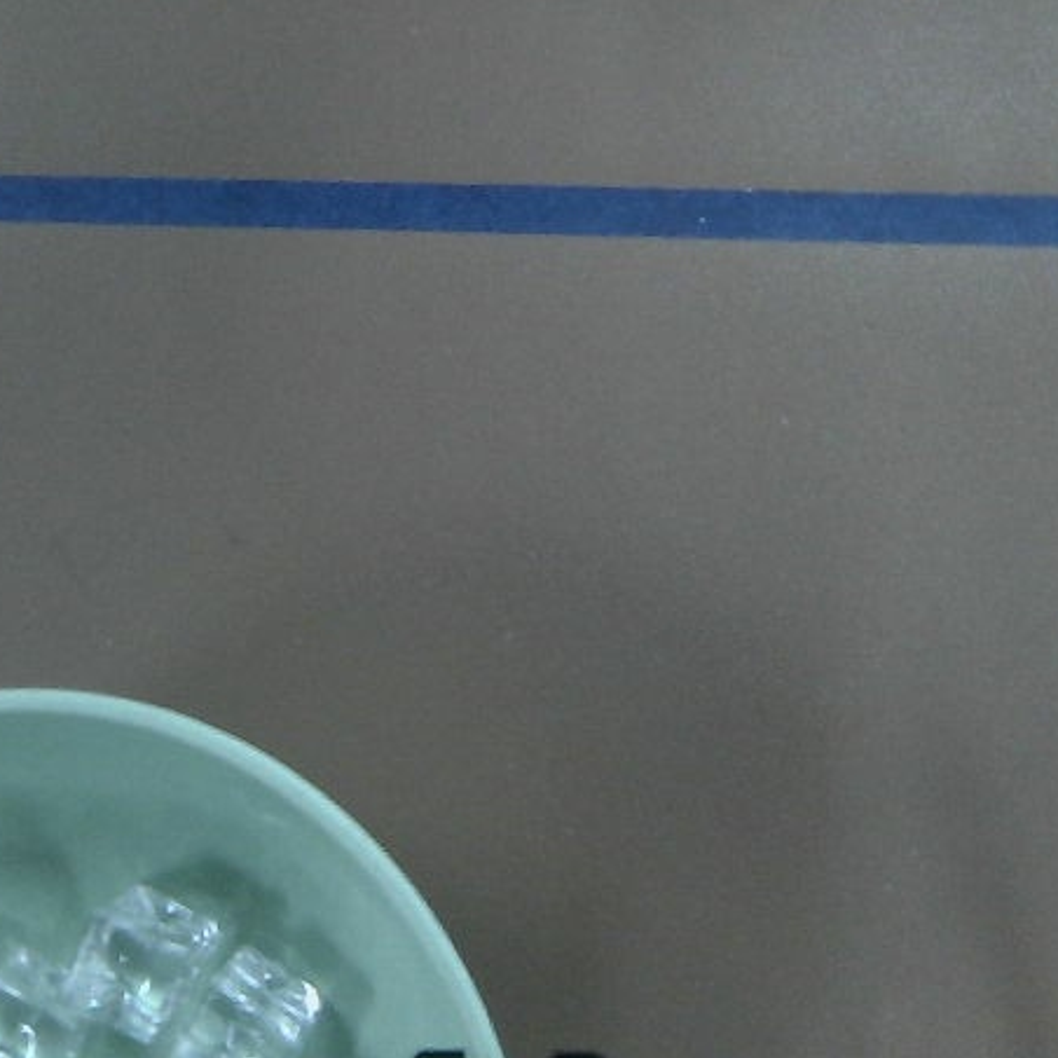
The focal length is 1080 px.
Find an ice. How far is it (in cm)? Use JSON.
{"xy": [146, 956], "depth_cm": 18.7}
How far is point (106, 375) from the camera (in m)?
0.213
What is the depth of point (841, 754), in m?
0.189
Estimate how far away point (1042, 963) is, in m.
0.181
